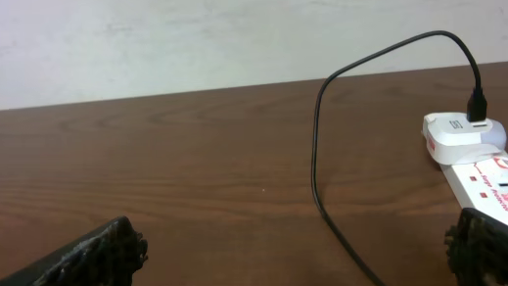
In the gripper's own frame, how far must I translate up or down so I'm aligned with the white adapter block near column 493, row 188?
0.099 m down

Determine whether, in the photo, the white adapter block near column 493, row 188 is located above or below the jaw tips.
above

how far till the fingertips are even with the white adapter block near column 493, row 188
0.166 m

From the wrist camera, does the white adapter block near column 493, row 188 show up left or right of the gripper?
right

